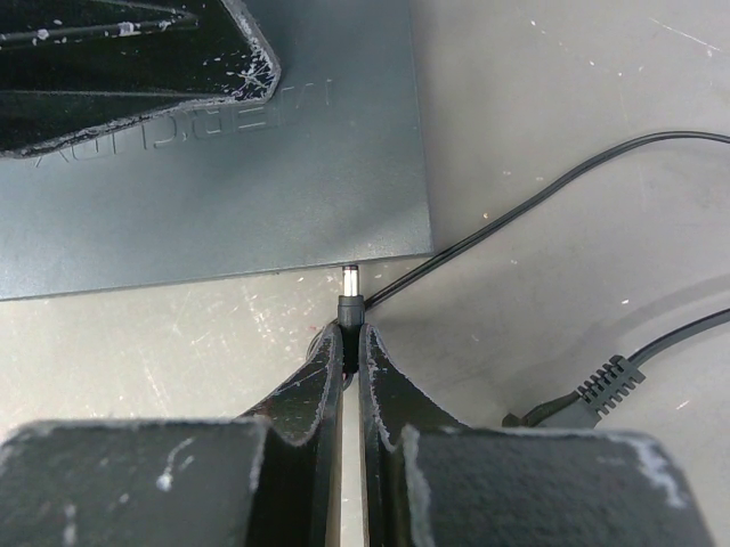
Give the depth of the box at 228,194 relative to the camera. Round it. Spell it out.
fourteen centimetres
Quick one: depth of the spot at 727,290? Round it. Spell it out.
fourteen centimetres
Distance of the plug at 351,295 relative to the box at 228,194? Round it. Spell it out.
five centimetres
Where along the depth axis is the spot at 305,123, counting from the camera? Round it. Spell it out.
thirteen centimetres
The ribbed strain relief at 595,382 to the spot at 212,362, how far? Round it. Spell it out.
thirteen centimetres
